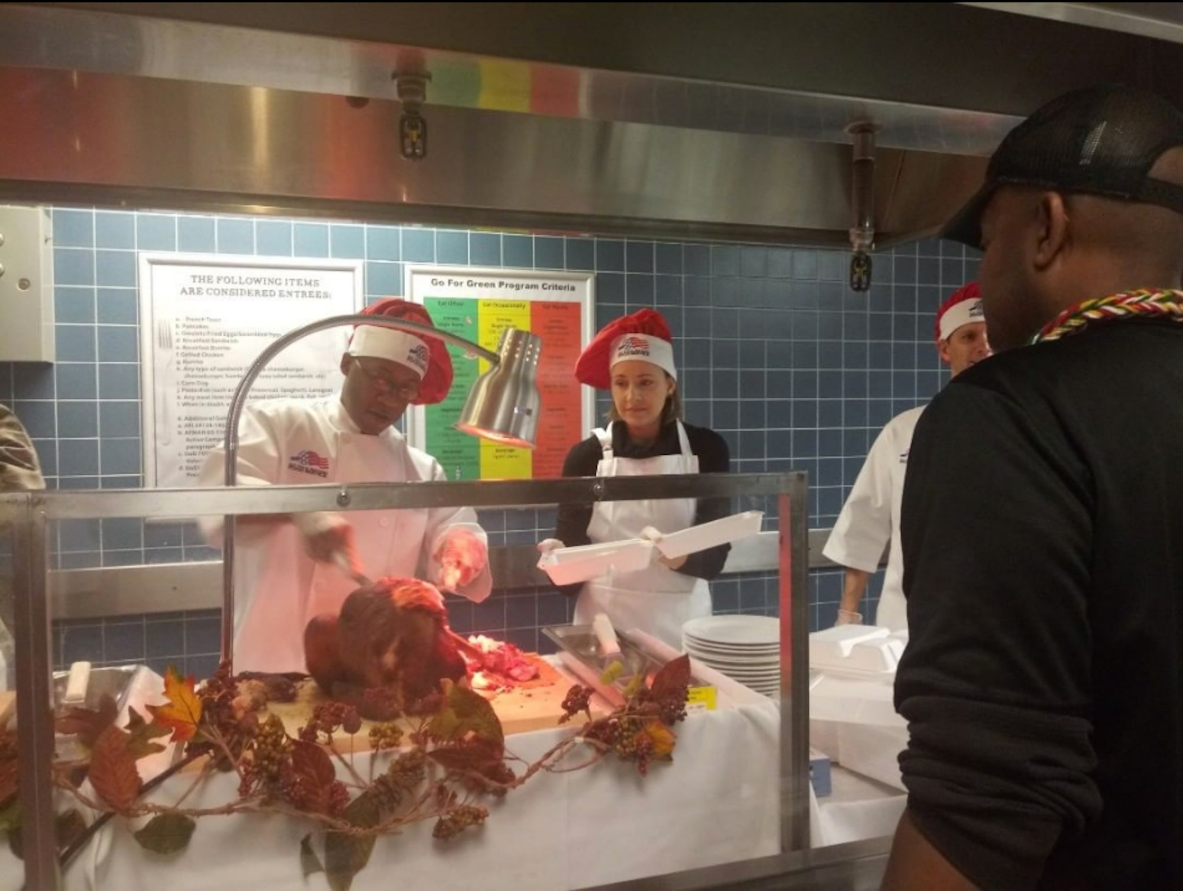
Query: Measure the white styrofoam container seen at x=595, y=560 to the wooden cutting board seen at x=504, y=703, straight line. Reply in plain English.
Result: 0.36 metres or so.
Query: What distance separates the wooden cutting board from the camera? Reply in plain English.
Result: About 2.46 metres from the camera.
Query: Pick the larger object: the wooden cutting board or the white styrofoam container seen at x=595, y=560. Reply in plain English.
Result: The wooden cutting board is bigger in reality.
